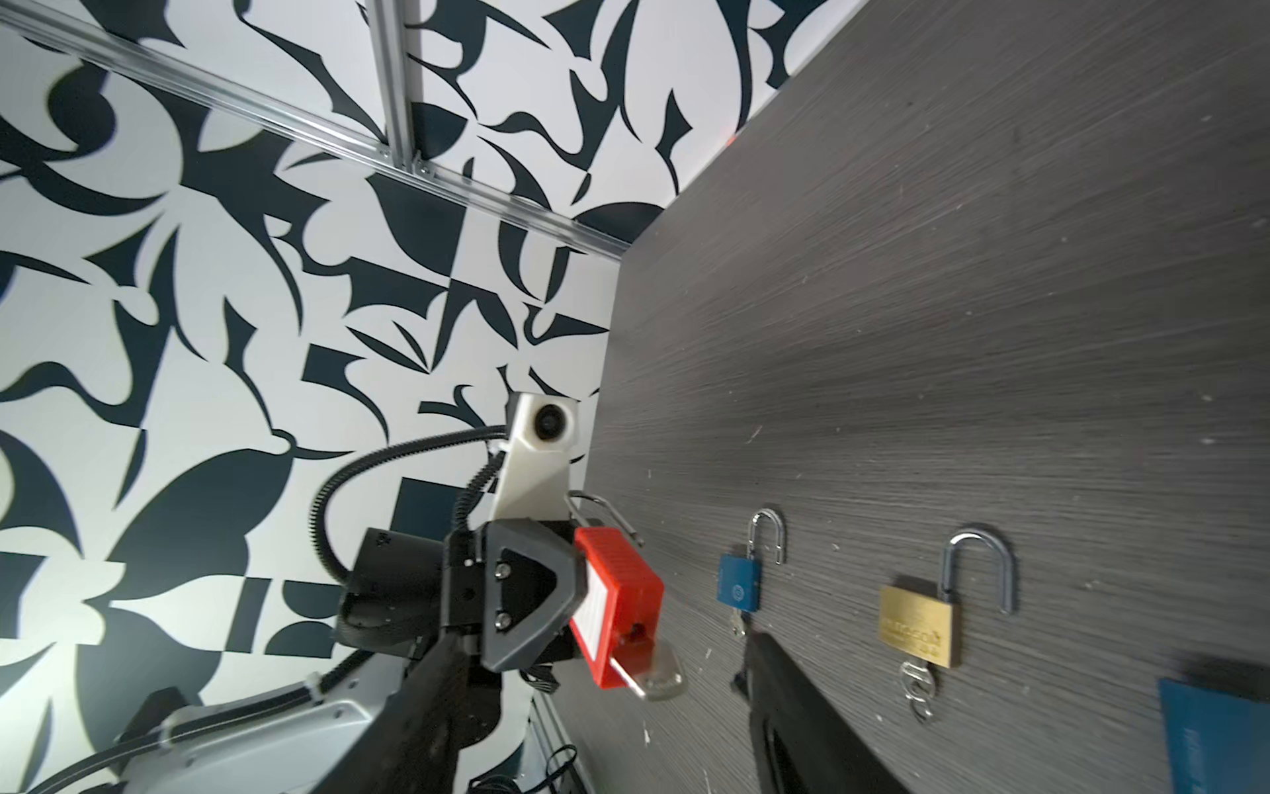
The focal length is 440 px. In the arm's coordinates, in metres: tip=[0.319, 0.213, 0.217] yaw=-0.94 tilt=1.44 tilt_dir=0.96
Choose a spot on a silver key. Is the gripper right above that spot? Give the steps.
Silver key: pixel (663, 676)
Spot straight below the gripper: (1138, 723)
Offset right in the picture ≈ -0.050 m
Offset up in the picture ≈ 0.012 m
Picture right, in the arm's axes = (cos(yaw), sin(yaw)) = (cos(-0.94), sin(-0.94)) = (0.590, -0.808)
Picture up, in the arm's axes = (-sin(yaw), cos(yaw)) = (0.808, 0.590)
Move = offset right × picture right + offset up × picture up = -0.050 × (0.590, -0.808) + 0.012 × (0.808, 0.590) = (-0.020, 0.047) m
New position = tip + move = (0.319, 0.213) + (-0.020, 0.047) = (0.299, 0.260) m
Distance to move = √((-0.020)² + 0.047²) = 0.051 m
Lined up (within 0.02 m)? 0.051 ≥ 0.02, so no
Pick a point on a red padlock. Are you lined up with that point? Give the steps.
Red padlock: pixel (616, 613)
Spot straight below the gripper: (1138, 723)
Offset right in the picture ≈ -0.050 m
Offset up in the picture ≈ 0.028 m
Picture right, in the arm's axes = (cos(yaw), sin(yaw)) = (cos(-0.94), sin(-0.94)) = (0.590, -0.808)
Picture up, in the arm's axes = (-sin(yaw), cos(yaw)) = (0.808, 0.590)
Move = offset right × picture right + offset up × picture up = -0.050 × (0.590, -0.808) + 0.028 × (0.808, 0.590) = (-0.007, 0.057) m
New position = tip + move = (0.319, 0.213) + (-0.007, 0.057) = (0.312, 0.270) m
Distance to move = √((-0.007)² + 0.057²) = 0.057 m
Lined up (within 0.02 m)? 0.057 ≥ 0.02, so no
